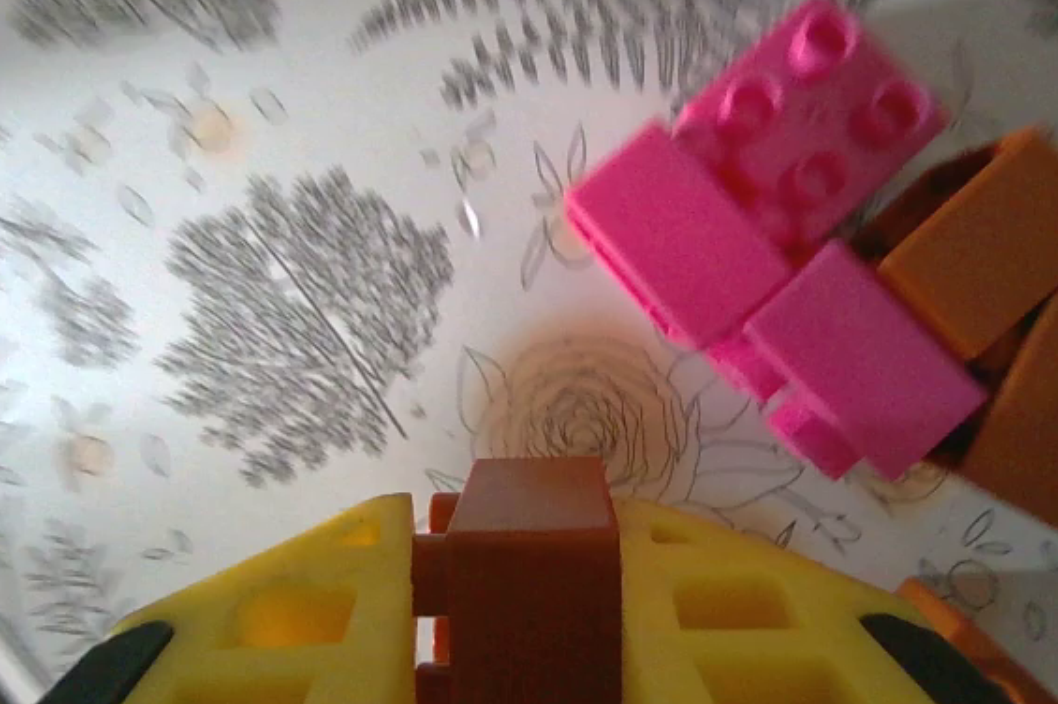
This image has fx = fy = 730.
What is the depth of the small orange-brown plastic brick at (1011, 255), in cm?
10.5
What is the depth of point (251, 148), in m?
0.150
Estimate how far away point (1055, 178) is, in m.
0.106
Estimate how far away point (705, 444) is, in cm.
13.8
